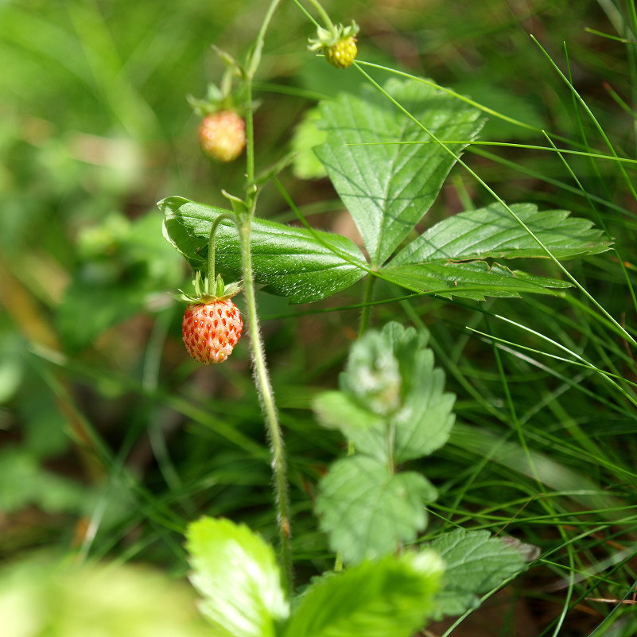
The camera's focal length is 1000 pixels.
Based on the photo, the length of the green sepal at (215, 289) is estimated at 0.012 m.
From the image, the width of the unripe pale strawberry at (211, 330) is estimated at 0.009 m.
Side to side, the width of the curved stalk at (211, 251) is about 0.001 m.
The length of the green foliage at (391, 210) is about 0.076 m.
